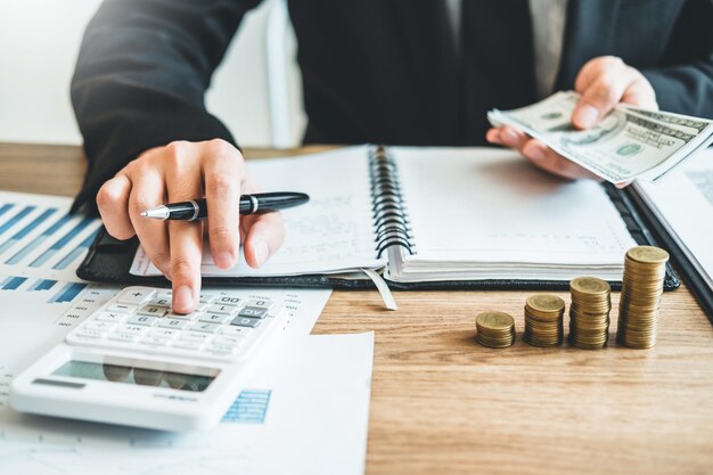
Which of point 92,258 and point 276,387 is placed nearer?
point 276,387

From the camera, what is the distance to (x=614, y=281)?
2.44 feet

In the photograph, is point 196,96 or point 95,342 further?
point 196,96

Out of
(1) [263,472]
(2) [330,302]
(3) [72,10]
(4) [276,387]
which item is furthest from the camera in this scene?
(3) [72,10]

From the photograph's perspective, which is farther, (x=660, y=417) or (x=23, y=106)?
(x=23, y=106)

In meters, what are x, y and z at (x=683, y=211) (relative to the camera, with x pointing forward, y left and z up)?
(0.86, -0.38, 0.03)

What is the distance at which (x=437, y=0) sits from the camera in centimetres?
131

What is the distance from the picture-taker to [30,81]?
2.56 metres

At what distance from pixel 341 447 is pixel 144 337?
197 millimetres

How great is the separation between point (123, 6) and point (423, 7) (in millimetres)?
513

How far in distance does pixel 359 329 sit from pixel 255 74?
1.96m

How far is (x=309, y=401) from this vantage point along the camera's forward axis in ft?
1.89

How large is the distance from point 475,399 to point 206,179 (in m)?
0.35

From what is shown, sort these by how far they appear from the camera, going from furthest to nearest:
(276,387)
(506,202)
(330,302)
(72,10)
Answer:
(72,10), (506,202), (330,302), (276,387)

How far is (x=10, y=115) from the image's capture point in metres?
2.61

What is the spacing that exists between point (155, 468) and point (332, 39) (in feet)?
3.64

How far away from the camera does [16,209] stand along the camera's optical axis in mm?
980

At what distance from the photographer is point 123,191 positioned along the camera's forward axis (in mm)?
769

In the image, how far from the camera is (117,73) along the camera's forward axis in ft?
3.48

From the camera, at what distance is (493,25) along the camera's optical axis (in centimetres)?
135

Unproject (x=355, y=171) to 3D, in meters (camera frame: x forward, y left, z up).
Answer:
(1.03, 0.00, 0.09)

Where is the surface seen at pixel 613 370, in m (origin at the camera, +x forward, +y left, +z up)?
(0.61, -0.21, -0.11)

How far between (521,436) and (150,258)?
0.40 metres
